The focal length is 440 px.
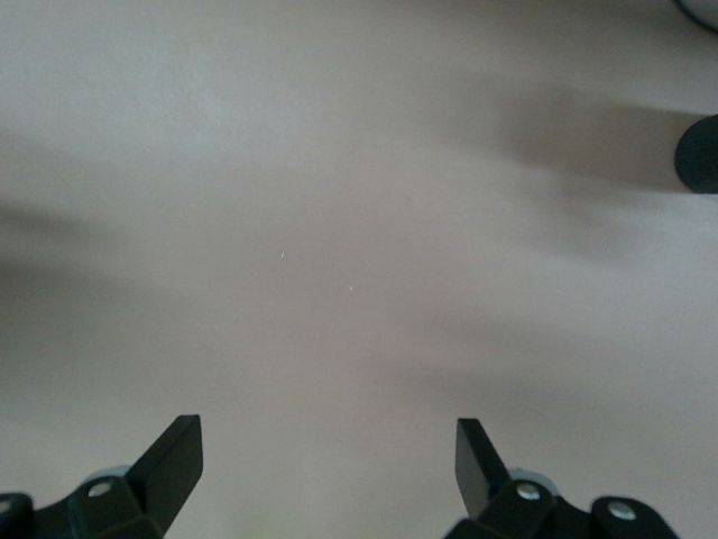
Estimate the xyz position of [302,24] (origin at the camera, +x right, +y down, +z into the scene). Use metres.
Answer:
(-0.071, -0.294, 0.513)

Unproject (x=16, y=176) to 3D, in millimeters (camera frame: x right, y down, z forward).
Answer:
(-439, -120, 546)

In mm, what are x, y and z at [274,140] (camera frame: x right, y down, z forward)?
(-108, -161, 536)

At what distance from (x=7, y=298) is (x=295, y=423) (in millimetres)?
420

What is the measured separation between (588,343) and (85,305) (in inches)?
26.50

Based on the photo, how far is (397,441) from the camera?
0.60 meters

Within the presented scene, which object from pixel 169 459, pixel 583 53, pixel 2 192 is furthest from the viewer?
pixel 2 192

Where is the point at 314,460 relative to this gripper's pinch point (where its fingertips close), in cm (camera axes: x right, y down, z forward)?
(-5.6, 20.8, 44.7)

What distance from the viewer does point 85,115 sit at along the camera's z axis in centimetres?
53.2

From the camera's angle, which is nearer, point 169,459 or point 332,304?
point 169,459

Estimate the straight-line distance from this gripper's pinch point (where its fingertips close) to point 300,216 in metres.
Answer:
0.41

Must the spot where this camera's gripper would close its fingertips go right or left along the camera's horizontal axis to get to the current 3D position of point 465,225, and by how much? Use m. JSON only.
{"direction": "right", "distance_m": 0.142}

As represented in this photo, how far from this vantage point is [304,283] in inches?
22.30

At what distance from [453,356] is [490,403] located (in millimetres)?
87

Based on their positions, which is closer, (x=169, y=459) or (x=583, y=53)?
(x=169, y=459)

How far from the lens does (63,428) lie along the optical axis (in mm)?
605

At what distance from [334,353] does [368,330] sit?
5.5 cm

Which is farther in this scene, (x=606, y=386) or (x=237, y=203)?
(x=606, y=386)

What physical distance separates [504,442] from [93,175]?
0.65m

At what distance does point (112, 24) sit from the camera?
0.51m

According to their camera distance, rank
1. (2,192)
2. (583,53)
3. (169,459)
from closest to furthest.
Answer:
1. (169,459)
2. (583,53)
3. (2,192)

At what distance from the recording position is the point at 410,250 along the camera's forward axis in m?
0.56

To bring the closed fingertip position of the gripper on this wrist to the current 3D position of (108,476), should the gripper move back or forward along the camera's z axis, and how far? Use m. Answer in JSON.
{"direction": "back", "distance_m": 0.047}

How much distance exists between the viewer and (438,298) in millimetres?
569

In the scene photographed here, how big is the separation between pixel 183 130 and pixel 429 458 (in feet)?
1.79

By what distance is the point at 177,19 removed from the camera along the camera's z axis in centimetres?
51.3

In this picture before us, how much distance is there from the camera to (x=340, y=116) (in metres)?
0.53
